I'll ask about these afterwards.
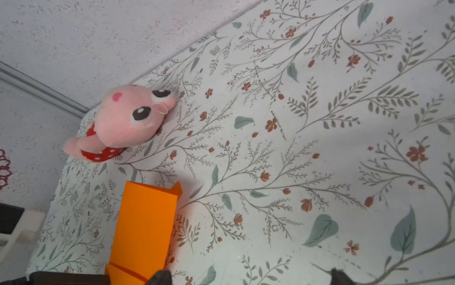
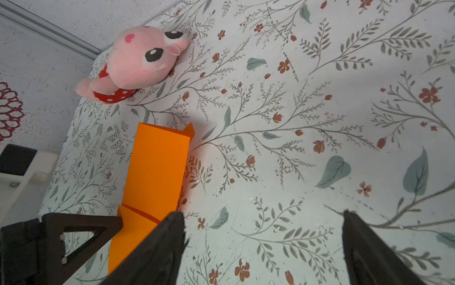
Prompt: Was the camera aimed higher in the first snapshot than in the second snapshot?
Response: yes

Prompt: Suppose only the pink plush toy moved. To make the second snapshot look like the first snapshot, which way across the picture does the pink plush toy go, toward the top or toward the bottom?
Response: toward the bottom

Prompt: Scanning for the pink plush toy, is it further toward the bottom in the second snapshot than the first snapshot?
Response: no

